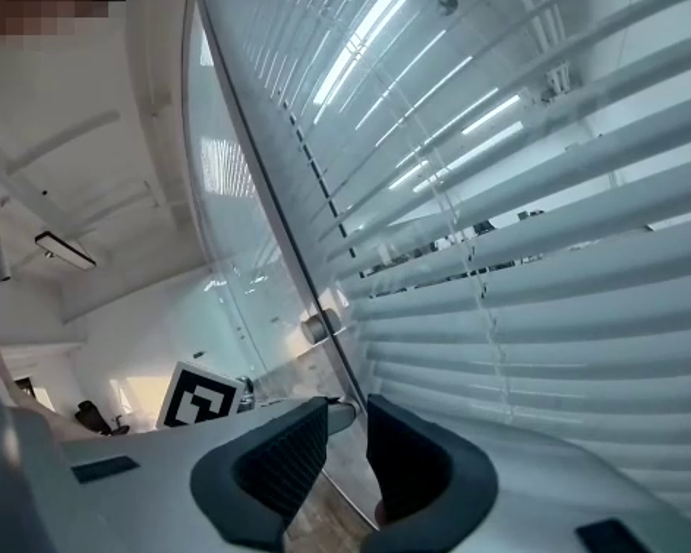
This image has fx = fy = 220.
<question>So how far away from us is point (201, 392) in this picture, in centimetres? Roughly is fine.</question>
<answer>16 cm.</answer>
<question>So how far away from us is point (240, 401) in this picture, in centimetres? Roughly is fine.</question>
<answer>18 cm.</answer>
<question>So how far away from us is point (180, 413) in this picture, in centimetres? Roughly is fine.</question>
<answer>15 cm.</answer>
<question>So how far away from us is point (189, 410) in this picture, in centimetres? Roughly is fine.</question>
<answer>15 cm.</answer>
